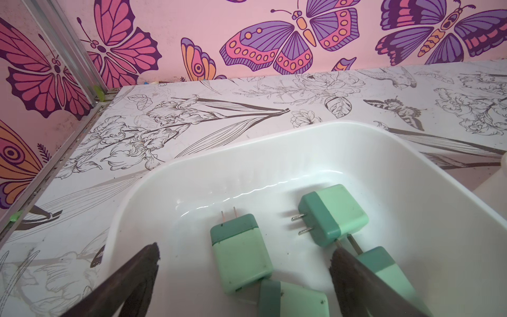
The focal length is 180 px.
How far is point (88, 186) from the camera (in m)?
0.223
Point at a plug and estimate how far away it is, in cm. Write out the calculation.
Location: (242, 256)
Edges: (214, 257), (263, 240)
Span in the image = sqrt((263 - 214)^2 + (257 - 240)^2) = 52 px
Actual span: about 4.0 cm
Distance = focal length * actual span / span in the image = 180 * 4.0 / 52 = 13.8 cm
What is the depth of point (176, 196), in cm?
17.6
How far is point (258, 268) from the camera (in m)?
0.134
